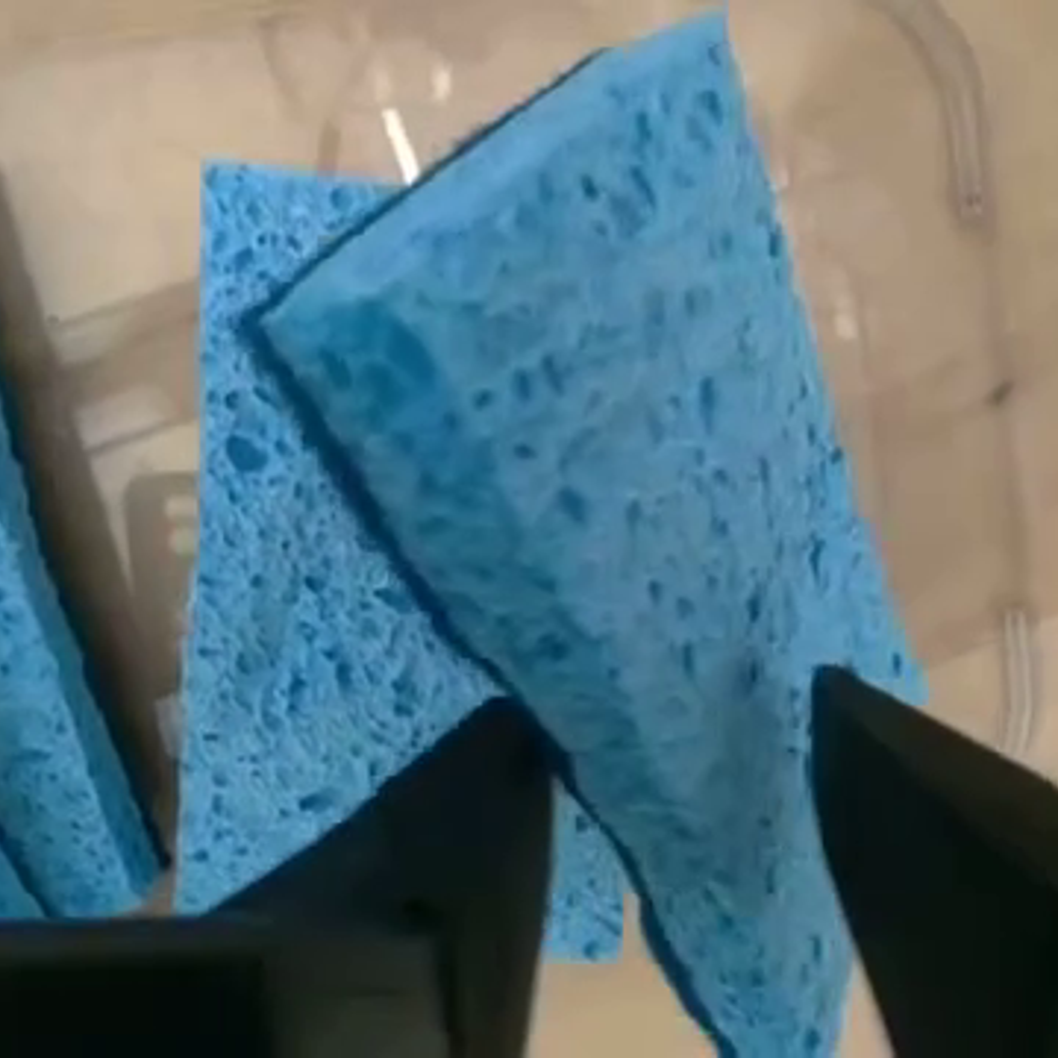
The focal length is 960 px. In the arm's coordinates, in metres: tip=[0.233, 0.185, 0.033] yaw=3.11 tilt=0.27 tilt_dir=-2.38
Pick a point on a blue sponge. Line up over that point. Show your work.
Blue sponge: at (606, 468)
Going straight down, the gripper lands at: (607, 629)
Offset right in the image ~ -0.010 m
Offset up in the image ~ 0.028 m
Image right, in the arm's axes = (cos(yaw), sin(yaw)) = (cos(3.11), sin(3.11)) = (-1.000, 0.032)
Image up, in the arm's axes = (-sin(yaw), cos(yaw)) = (-0.032, -1.000)
Move = offset right * image right + offset up * image up = -0.010 * (-1.000, 0.032) + 0.028 * (-0.032, -1.000) = (0.009, -0.028) m
Target = tip + move = (0.233, 0.185) + (0.009, -0.028) = (0.242, 0.157) m
Distance to move = sqrt(0.009**2 + (-0.028)**2) = 0.029 m
Lined up to begin with (within 0.02 m)? 0.029 >= 0.02, so no
